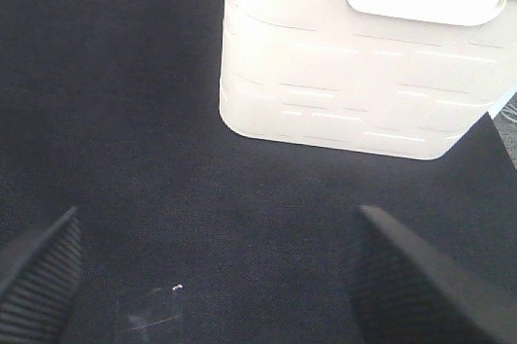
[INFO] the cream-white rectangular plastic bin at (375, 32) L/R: Right.
